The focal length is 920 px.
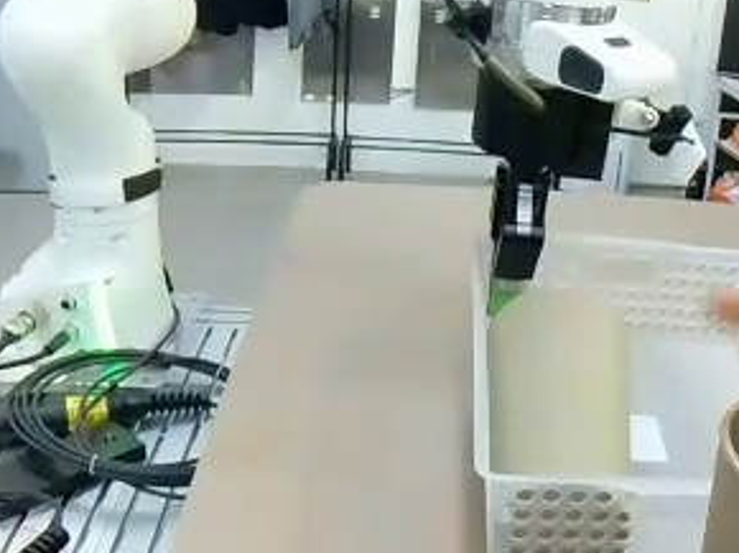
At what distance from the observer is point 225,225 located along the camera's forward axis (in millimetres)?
3397

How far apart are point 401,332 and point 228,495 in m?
0.24

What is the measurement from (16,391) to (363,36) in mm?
3478

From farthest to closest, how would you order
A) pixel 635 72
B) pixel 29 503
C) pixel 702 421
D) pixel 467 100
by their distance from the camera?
pixel 467 100, pixel 29 503, pixel 702 421, pixel 635 72

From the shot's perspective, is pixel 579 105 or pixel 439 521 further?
pixel 579 105

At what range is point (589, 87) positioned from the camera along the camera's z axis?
1.658ft

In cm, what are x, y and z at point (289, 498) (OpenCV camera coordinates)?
(-4.6, 11.9, 49.3)

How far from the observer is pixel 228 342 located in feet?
3.22

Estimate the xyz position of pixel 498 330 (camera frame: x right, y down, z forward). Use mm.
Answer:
(72, 30, 512)

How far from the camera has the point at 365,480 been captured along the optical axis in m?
0.51

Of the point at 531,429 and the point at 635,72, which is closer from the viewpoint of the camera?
the point at 531,429

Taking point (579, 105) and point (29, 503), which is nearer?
point (579, 105)

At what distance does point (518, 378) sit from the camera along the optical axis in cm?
46.6

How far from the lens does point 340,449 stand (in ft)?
1.78

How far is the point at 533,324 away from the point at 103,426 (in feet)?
1.52

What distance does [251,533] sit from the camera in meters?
0.46

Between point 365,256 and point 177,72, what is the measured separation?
351.3 centimetres

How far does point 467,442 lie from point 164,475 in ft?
0.96

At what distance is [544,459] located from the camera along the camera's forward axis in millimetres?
420

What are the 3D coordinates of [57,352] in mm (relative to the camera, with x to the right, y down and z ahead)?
(-310, 70, 881)

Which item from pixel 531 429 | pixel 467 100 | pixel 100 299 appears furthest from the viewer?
pixel 467 100

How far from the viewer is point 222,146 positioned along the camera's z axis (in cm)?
422.2

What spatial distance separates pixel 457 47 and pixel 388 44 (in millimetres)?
307
